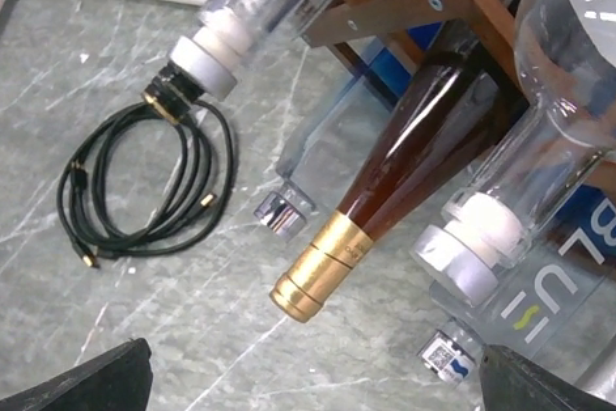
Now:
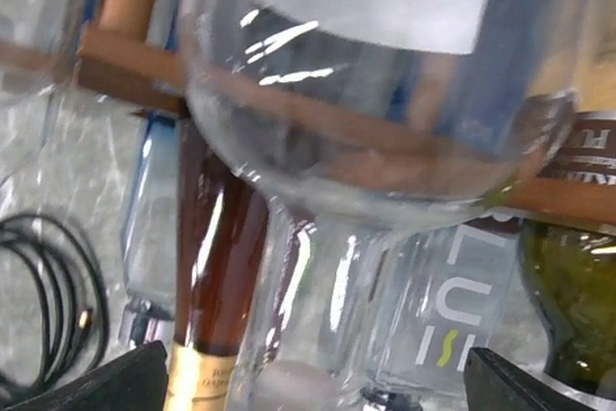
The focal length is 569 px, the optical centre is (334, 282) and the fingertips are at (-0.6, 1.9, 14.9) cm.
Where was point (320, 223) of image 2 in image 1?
[559, 132]
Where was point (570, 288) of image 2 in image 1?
out of view
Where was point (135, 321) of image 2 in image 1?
[276, 203]
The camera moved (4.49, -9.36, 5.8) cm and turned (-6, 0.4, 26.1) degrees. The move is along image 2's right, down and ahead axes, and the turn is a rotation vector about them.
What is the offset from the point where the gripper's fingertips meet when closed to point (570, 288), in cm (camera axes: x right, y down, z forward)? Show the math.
In image 1: out of view, so can't triangulate
Depth by eye: about 17.8 cm
Right of the camera = (x - centre x) * depth / focal length = (570 - 334) * 17.8 / 569 = 7.4 cm
Down from the camera = (y - centre y) * depth / focal length = (288 - 282) * 17.8 / 569 = 0.2 cm
From the fingertips = (right, down, depth) - fingertips = (7.4, 0.2, 17.8) - (-0.6, 1.9, 14.9) = (8.0, -1.7, 2.9) cm
Between the fingers? no
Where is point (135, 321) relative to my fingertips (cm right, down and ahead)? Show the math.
In image 1: (276, 203)
Lens distortion: small
With the camera's turn undone = (276, 203) rotated by (6, -0.4, -26.1) degrees = (228, 179)
Shift in y = 179 - 321 = -142 px
Pixels from centre = 179 - 282 = -103 px
Depth = (focal length * move down - pixels from centre * move ahead) / shift = (569 * (-9.36) - (-103) * 5.8) / (-142) = (-5325.84 - (-597.4)) / (-142) = -4728.44 / (-142) = 33.3 cm
Right of the camera = (x - centre x) * depth / focal length = (135 - 334) * 33.3 / 569 = -11.6 cm
Down from the camera = (y - centre y) * depth / focal length = (321 - 282) * 33.3 / 569 = 2.3 cm
From the fingertips = (right, down, depth) - fingertips = (-11.6, 2.3, 33.3) - (-0.6, 1.9, 14.9) = (-11.0, 0.4, 18.4) cm
Between the fingers? no
